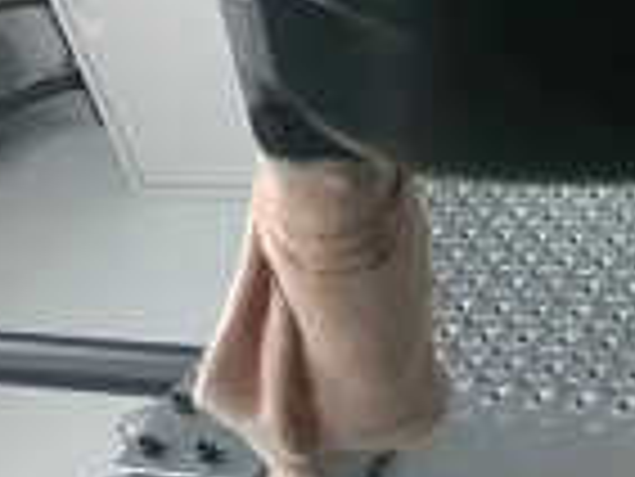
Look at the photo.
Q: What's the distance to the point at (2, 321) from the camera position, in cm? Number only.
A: 207.3
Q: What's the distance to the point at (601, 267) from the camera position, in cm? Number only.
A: 65.5
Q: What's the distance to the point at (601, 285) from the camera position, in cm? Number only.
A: 64.1
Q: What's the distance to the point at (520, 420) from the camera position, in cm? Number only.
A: 57.7
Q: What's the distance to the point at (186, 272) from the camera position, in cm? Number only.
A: 204.7
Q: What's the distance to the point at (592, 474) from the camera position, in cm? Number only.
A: 53.7
